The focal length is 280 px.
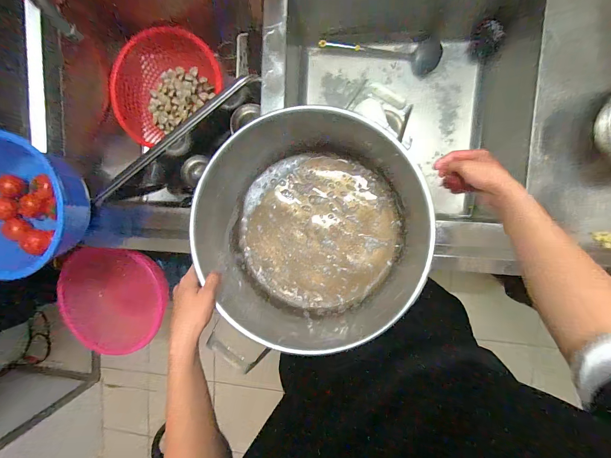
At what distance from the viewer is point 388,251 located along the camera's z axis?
0.584m

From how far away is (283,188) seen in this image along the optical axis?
0.620 m

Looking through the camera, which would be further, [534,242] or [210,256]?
[210,256]

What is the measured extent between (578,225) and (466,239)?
21.2 centimetres

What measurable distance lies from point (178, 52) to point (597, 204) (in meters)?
1.146

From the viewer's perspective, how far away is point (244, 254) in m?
0.624

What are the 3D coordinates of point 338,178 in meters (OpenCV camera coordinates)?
(0.071, -0.109, 0.602)

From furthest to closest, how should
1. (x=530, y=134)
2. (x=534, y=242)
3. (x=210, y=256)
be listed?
(x=530, y=134) > (x=210, y=256) > (x=534, y=242)

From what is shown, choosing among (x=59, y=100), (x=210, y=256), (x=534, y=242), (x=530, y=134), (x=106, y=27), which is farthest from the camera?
(x=106, y=27)

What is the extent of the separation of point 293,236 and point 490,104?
0.615 meters

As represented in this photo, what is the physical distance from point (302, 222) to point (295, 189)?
7.4cm

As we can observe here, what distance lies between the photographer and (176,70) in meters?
0.896

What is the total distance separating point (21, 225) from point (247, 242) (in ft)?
1.918

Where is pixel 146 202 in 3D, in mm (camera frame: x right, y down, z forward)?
(-541, -91, 948)

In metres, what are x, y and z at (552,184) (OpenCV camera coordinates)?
(0.519, -0.095, 0.587)

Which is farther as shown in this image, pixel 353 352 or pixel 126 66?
pixel 126 66

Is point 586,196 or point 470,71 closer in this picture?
point 586,196

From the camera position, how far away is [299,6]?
2.436 ft

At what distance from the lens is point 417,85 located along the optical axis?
0.807 m

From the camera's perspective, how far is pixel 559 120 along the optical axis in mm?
555

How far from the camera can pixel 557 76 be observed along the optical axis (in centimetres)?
55.1

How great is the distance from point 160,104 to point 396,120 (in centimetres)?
74.7

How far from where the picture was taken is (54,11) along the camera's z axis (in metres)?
0.706
